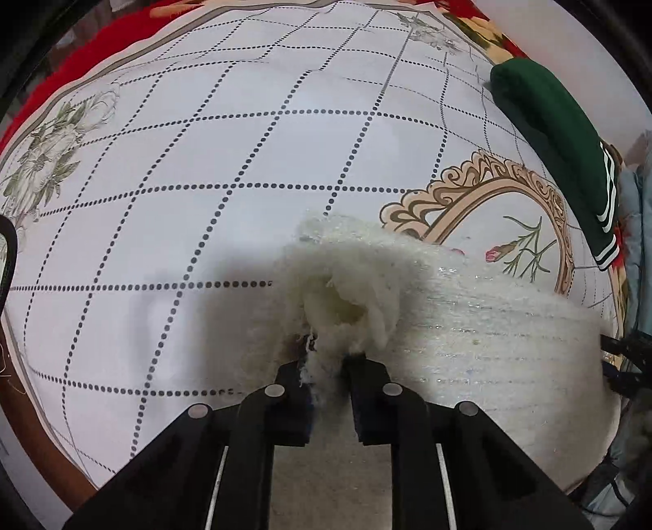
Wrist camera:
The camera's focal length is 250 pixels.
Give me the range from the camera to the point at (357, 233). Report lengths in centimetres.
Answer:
12.3 centimetres.
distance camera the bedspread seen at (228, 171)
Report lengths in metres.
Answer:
0.117 metres.
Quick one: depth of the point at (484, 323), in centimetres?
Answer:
12.4 centimetres.
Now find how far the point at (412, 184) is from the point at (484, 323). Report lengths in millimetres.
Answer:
94 millimetres.
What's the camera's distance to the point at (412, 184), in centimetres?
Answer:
13.9 centimetres.
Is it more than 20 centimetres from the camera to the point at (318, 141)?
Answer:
No.
